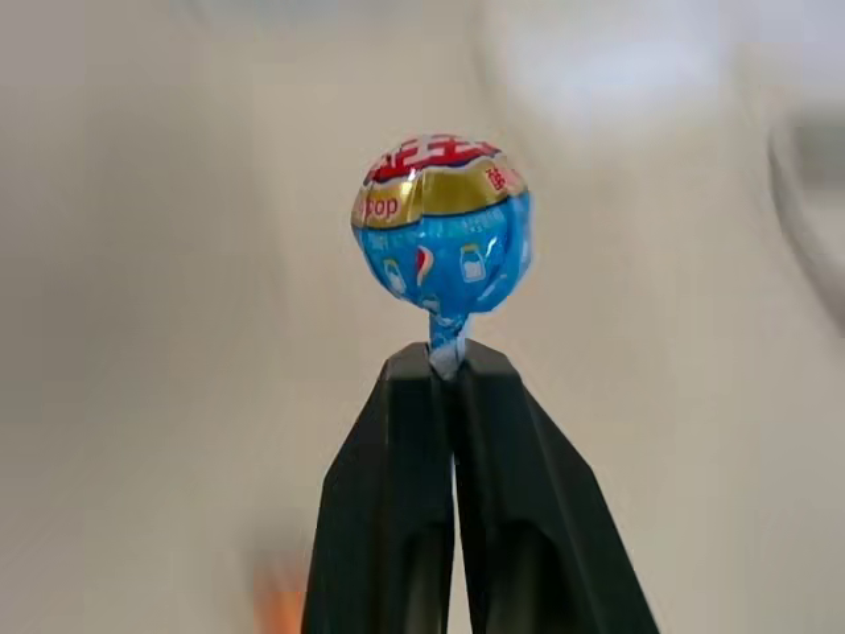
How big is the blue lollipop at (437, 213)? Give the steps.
Physical size ≈ 3.1 cm
Opposite edges: (394, 150), (500, 303)
Size in the image = √((500 - 394)² + (303 - 150)²) = 186 px
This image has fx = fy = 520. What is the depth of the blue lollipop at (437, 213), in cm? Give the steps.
Distance = focal length · physical size / size in the image = 520 · 3.1 / 186 = 8.7 cm
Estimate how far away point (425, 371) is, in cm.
8.3
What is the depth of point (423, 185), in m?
0.082
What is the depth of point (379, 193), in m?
0.085
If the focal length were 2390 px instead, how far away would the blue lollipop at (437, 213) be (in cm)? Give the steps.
Distance = focal length · physical size / size in the image = 2390 · 3.1 / 186 = 39.8 cm
